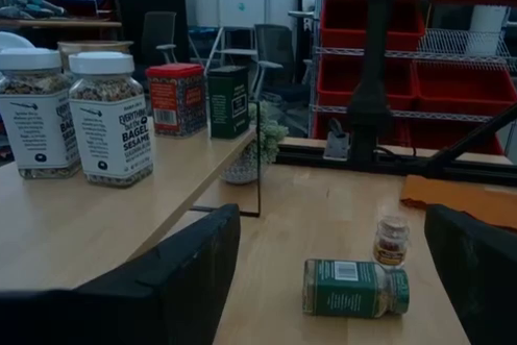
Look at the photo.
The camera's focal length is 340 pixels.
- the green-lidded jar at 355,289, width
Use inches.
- About 2.1 in.
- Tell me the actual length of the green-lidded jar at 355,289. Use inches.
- About 4.2 in.
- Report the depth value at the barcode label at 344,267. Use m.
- About 0.356 m.
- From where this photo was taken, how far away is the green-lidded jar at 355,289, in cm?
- About 33.3 cm.
